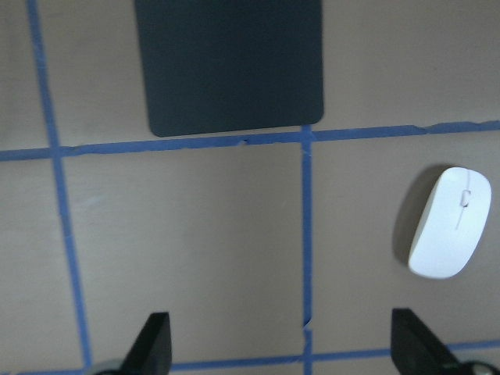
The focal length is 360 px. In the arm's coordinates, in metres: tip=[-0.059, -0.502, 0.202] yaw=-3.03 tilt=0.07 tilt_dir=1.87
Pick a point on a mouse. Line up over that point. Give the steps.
Mouse: at (451, 223)
Going straight down, the gripper lands at: (261, 214)
Error right in the image ≈ 0.179 m
Error up in the image ≈ -0.007 m
Image right, in the arm's axes = (cos(yaw), sin(yaw)) = (cos(-3.03), sin(-3.03)) = (-0.994, -0.111)
Image up, in the arm's axes = (-sin(yaw), cos(yaw)) = (0.111, -0.994)
Move = error right × image right + error up × image up = 0.179 × (-0.994, -0.111) + (-0.007) × (0.111, -0.994) = (-0.179, -0.013) m
Target = tip + move = (-0.059, -0.502) + (-0.179, -0.013) = (-0.238, -0.515) m
Length of the move = √((-0.179)² + (-0.013)²) = 0.179 m
Lined up before the move (within 0.02 m)? 0.179 ≥ 0.02, so no
